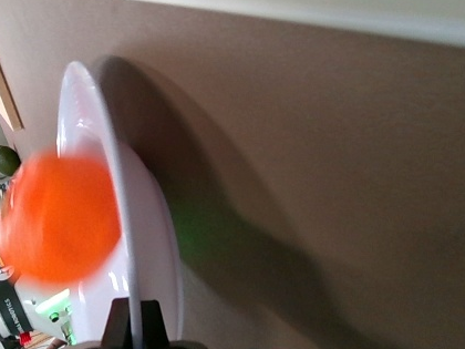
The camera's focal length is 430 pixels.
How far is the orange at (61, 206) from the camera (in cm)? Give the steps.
Real size: about 5.9 cm
Edges: (50, 283), (70, 156)
Size in the image = sqrt((70 - 50)^2 + (283 - 156)^2) = 129 px
Depth = focal length * real size / size in the image = 430 * 5.9 / 129 = 19.7 cm
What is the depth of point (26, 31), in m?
0.383
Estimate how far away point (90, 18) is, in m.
0.219
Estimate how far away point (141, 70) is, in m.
0.186
